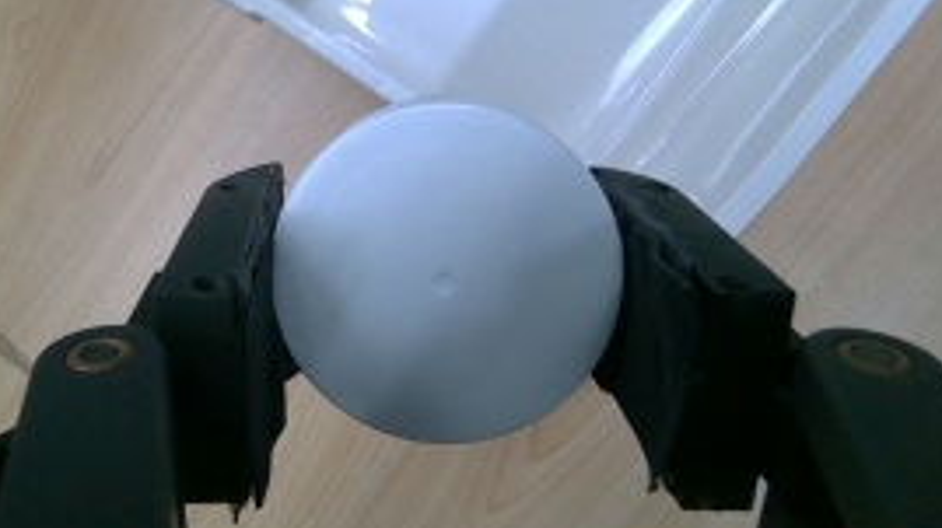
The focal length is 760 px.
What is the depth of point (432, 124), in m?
0.092
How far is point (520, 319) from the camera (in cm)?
9.3
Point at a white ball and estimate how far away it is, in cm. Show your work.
Position in the image: (446, 243)
Edge pixels: (448, 103), (448, 438)
Span in the image = 438 - 103 = 335 px
Actual span: about 4.2 cm
Distance = focal length * actual span / span in the image = 760 * 4.2 / 335 = 9.5 cm
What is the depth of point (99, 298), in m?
0.336
